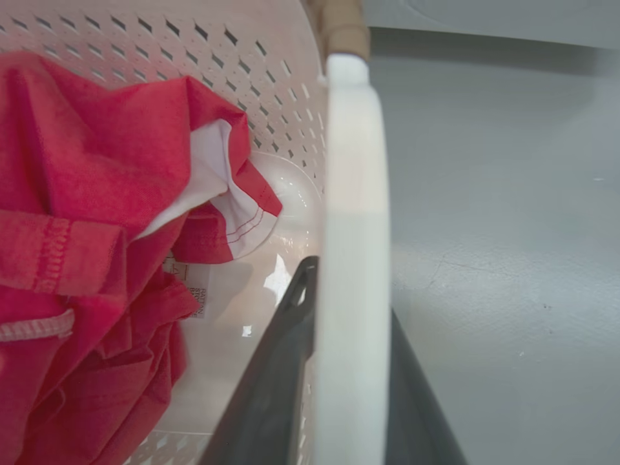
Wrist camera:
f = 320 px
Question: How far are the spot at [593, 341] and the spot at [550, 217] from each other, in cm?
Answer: Approximately 7.9 cm

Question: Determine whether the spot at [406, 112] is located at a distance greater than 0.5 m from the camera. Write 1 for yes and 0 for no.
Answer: 0

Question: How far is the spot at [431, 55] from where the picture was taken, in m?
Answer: Approximately 0.215 m

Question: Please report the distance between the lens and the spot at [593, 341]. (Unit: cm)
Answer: Approximately 16.5 cm

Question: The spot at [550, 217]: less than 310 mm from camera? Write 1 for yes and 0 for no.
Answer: 1

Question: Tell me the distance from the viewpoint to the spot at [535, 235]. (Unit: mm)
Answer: Approximately 183 mm

